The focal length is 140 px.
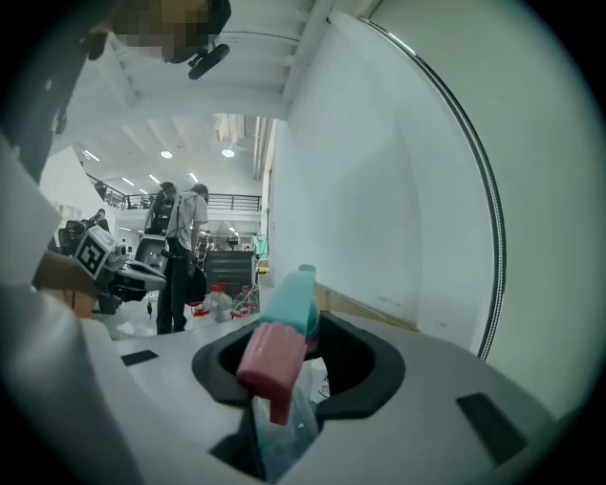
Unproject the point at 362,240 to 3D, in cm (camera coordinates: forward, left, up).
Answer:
(36.4, -15.6, 0.5)

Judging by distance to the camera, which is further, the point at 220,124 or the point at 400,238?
the point at 220,124

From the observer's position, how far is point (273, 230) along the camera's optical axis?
2.005 metres

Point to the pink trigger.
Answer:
[282, 333]

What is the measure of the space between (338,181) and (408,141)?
0.283m

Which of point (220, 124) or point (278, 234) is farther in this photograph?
point (220, 124)

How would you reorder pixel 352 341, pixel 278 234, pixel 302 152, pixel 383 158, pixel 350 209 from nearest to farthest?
pixel 352 341
pixel 383 158
pixel 350 209
pixel 302 152
pixel 278 234

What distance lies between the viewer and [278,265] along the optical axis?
156.7 centimetres

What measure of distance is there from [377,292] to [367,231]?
0.485ft

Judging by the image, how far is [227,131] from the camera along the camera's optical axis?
3.595 metres

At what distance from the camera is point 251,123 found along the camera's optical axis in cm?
350.2

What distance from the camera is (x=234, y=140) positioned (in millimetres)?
3982

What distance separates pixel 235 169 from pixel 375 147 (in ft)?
20.874

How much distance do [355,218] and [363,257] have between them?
0.115 meters

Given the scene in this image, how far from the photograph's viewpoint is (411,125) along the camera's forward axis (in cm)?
18.9

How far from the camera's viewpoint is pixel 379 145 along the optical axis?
0.293 metres

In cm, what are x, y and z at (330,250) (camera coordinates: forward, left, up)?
(52.6, -10.0, -2.8)

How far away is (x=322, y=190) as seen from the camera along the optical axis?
0.596 meters
